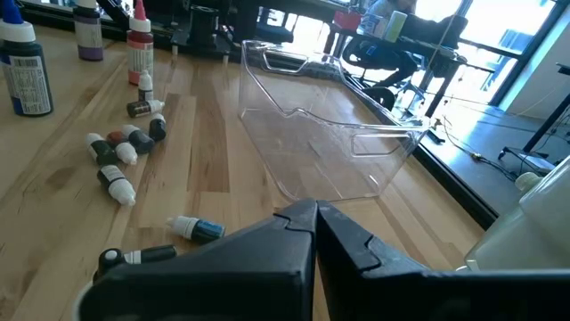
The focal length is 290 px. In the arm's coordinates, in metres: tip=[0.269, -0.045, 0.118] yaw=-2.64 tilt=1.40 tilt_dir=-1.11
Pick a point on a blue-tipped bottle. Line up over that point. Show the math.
Blue-tipped bottle: pixel (20, 49)
Spot straight below the gripper: below the image
Gap right in the image ≈ -0.276 m
Gap up in the image ≈ 0.216 m
Image right, in the arm's axes = (cos(yaw), sin(yaw)) = (cos(-2.64), sin(-2.64)) = (-0.877, -0.481)
Image up, in the arm's axes = (-sin(yaw), cos(yaw)) = (0.481, -0.877)
Move = gap right * image right + gap up * image up = -0.276 * (-0.877, -0.481) + 0.216 * (0.481, -0.877) = (0.346, -0.057) m
Target = tip + move = (0.269, -0.045) + (0.346, -0.057) = (0.615, -0.102) m
Distance to move = sqrt(0.346^2 + (-0.057)^2) = 0.351 m
Already lined up (within 0.02 m)? 0.351 >= 0.02, so no
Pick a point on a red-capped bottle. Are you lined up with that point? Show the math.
Red-capped bottle: pixel (139, 35)
Spot straight below the gripper: below the image
Gap right in the image ≈ -0.227 m
Gap up in the image ≈ 0.363 m
Image right, in the arm's axes = (cos(yaw), sin(yaw)) = (cos(-2.64), sin(-2.64)) = (-0.877, -0.481)
Image up, in the arm's axes = (-sin(yaw), cos(yaw)) = (0.481, -0.877)
Move = gap right * image right + gap up * image up = -0.227 * (-0.877, -0.481) + 0.363 * (0.481, -0.877) = (0.374, -0.209) m
Target = tip + move = (0.269, -0.045) + (0.374, -0.209) = (0.643, -0.254) m
Distance to move = sqrt(0.374^2 + (-0.209)^2) = 0.428 m
Lined up (within 0.02 m)? 0.428 >= 0.02, so no
